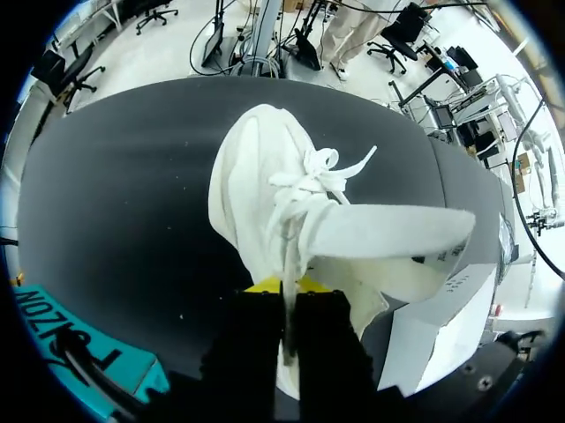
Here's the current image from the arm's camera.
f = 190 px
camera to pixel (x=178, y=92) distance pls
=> 21.3cm
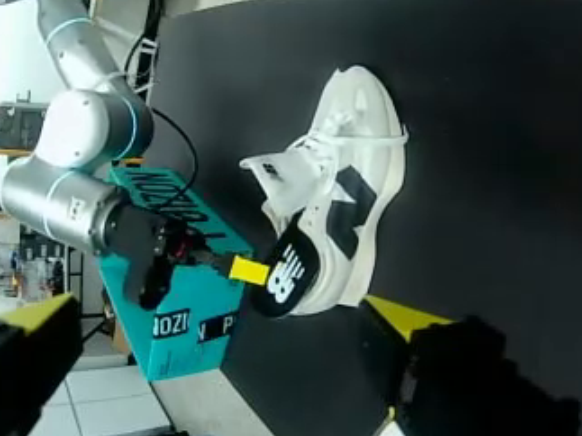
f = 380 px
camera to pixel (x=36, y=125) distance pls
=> 230.2cm
